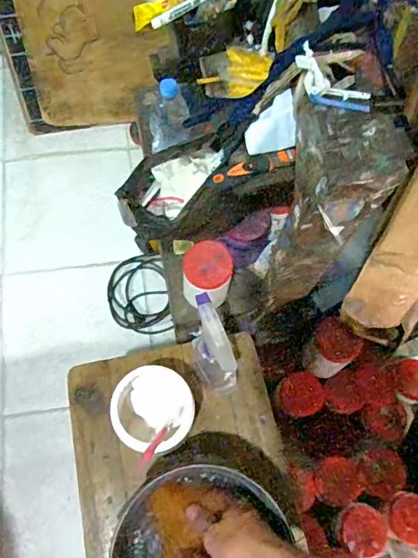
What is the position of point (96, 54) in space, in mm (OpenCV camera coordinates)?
(-353, -702, 1483)

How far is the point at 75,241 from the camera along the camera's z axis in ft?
4.67

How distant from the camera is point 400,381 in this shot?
3.754 ft

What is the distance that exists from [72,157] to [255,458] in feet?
4.04

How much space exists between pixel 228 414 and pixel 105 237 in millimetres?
885

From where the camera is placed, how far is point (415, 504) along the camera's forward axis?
1040 millimetres

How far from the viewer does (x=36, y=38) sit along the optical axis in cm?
135.7

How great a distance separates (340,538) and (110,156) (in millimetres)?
1240

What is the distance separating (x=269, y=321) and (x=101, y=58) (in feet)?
3.31

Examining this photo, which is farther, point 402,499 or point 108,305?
point 108,305

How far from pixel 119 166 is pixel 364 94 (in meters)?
1.01

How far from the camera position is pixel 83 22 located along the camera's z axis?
1.39m

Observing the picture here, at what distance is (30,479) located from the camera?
3.820 ft

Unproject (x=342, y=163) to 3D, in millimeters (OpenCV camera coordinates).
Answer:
(168, -145, 601)

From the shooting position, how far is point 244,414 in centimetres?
70.1

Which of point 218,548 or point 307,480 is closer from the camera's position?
point 218,548

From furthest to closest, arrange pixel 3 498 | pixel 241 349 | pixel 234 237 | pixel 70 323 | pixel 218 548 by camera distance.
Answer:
pixel 70 323 > pixel 3 498 > pixel 234 237 > pixel 241 349 > pixel 218 548

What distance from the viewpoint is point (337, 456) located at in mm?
1089

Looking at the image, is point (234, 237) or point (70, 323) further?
point (70, 323)

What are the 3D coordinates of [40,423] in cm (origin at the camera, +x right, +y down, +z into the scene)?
(-42.9, 37.0, 119.7)

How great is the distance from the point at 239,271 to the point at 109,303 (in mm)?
433

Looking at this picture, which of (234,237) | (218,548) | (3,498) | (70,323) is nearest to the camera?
(218,548)

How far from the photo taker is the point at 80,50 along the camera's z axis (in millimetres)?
1437
